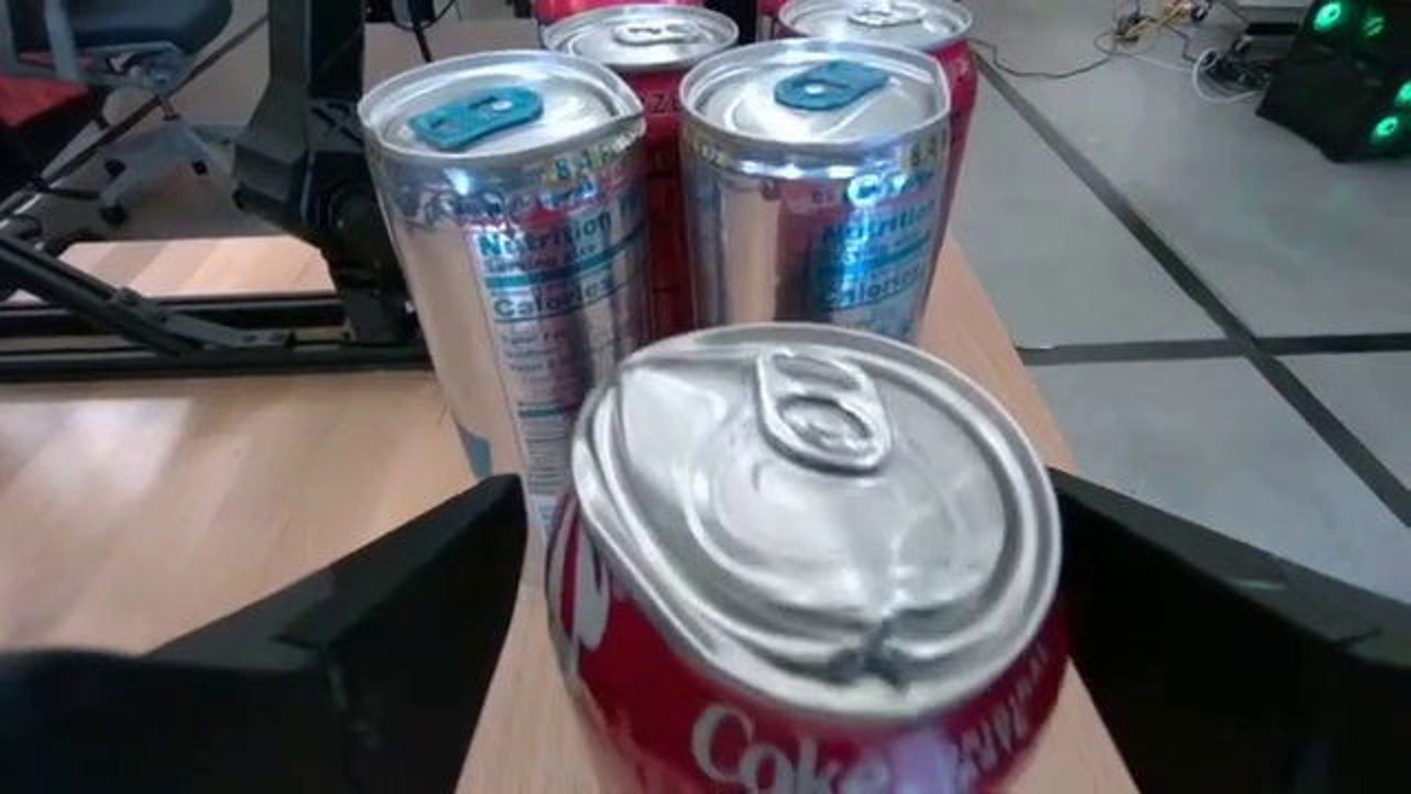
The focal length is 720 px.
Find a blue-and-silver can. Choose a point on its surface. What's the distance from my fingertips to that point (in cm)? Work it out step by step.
Where the fingertips would meet: at (772, 518), depth ≈ 10.9 cm
Blue-and-silver can: at (501, 131), depth ≈ 13.5 cm
Forward = object depth - fingertip depth = 13.5 - 10.9 = 2.6 cm
Right of the fingertips ≈ -4.9 cm
Down from the fingertips ≈ -6.8 cm
Total distance = sqrt(forward^2 + right^2 + down^2) = sqrt(2.6^2 + (-4.9)^2 + (-6.8)^2) = 8.8 cm
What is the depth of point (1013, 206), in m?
2.293
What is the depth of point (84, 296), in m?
0.464
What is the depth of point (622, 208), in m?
0.141
